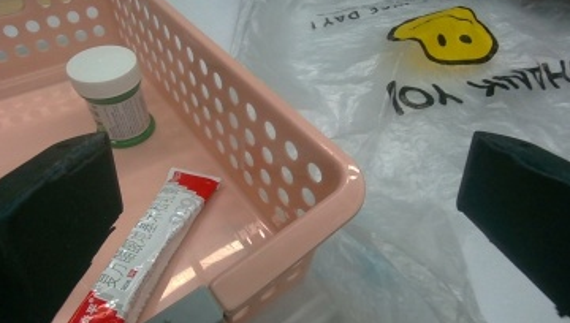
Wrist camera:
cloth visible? no
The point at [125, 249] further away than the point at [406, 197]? no
